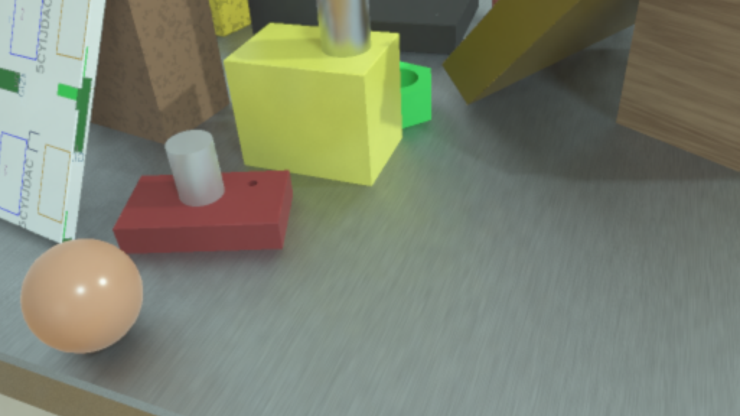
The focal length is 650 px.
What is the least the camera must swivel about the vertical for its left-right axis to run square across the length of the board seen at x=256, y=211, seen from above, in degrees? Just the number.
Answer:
87
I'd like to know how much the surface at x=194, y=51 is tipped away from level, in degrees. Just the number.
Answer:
90
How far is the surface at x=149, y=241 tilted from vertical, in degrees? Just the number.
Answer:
0
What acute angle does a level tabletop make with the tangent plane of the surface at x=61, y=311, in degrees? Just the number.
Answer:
61
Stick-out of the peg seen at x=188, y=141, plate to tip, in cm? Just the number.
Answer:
2.7
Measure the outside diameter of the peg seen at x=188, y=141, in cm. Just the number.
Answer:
2.0
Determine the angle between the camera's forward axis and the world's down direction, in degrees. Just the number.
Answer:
53
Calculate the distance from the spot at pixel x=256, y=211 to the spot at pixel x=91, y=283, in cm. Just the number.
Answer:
7.9
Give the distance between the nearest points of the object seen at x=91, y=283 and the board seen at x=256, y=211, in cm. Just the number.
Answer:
2.6
